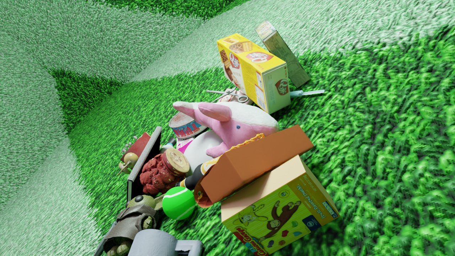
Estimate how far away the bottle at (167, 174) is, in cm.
74.9
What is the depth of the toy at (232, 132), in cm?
70.0
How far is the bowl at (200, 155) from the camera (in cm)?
79.4
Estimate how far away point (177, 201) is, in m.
0.614
